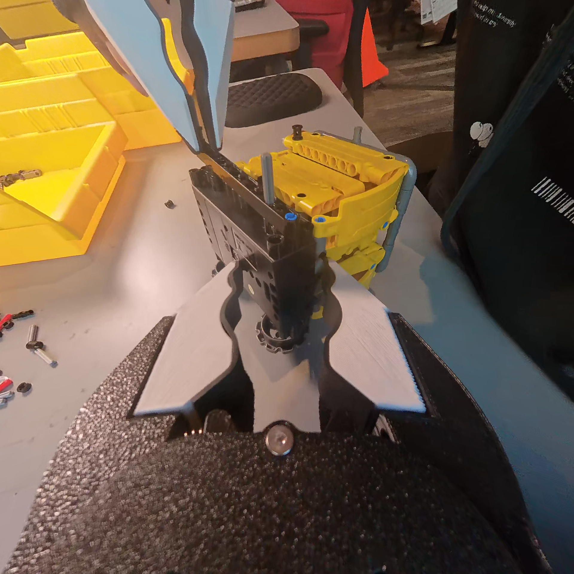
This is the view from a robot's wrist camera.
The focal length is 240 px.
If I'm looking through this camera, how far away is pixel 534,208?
It's 6.2 inches away.
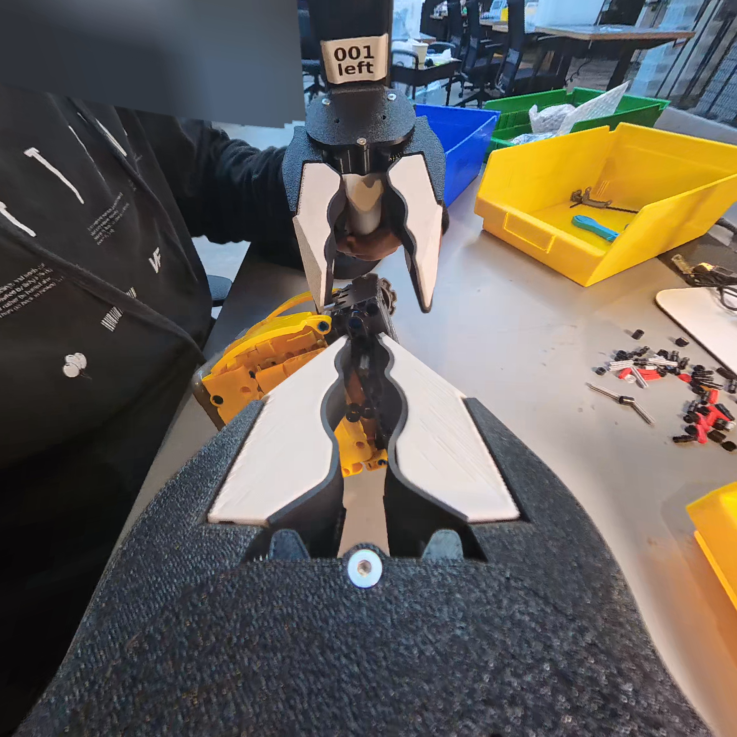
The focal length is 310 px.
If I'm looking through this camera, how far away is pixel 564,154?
It's 18.9 inches away.
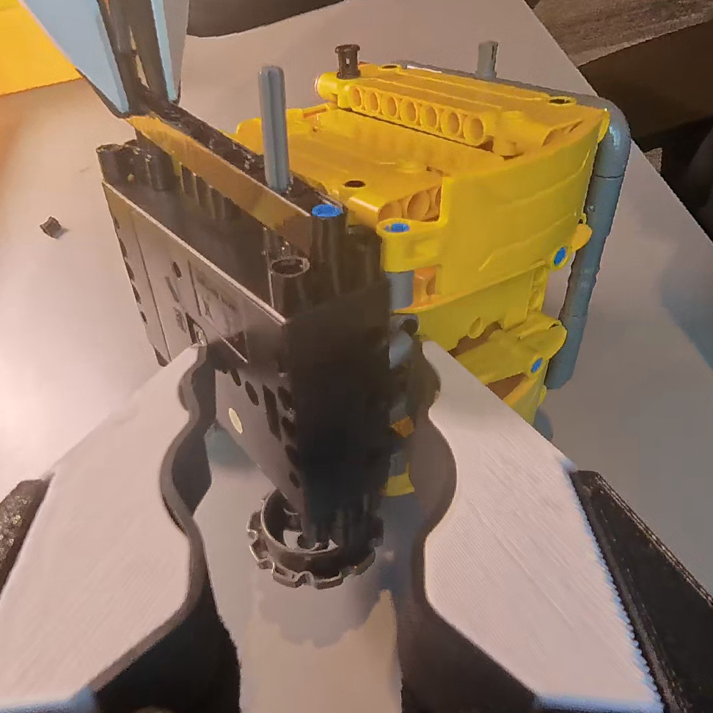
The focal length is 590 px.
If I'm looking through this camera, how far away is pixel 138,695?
It's 2.4 inches away.
